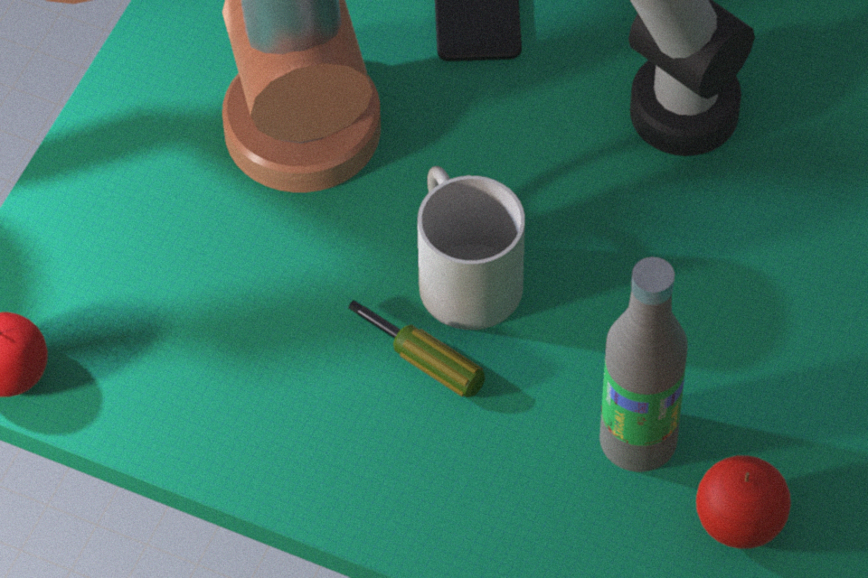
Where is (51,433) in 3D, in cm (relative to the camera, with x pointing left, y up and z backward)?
(29.7, -11.3, -242.8)

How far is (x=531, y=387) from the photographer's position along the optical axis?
2.447 m

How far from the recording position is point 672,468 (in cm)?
240.6

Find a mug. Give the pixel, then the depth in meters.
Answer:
(470,250), 2.514 meters

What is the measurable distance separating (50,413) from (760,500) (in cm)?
55.9

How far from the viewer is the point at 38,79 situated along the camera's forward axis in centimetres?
353.7

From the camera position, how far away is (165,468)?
94.89 inches

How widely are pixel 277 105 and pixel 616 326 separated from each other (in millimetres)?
350

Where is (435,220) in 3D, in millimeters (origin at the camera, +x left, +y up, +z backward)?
(-1, 54, -2468)

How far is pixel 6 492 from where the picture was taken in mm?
3243

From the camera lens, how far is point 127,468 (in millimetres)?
2411

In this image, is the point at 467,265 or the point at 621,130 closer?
the point at 467,265

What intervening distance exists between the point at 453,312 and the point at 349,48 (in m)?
0.224

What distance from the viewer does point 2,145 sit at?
348.6 centimetres

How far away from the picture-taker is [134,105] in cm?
260.1

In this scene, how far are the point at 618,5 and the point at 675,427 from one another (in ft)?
1.457

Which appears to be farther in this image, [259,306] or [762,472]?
[259,306]

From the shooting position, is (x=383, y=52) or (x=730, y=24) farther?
(x=383, y=52)
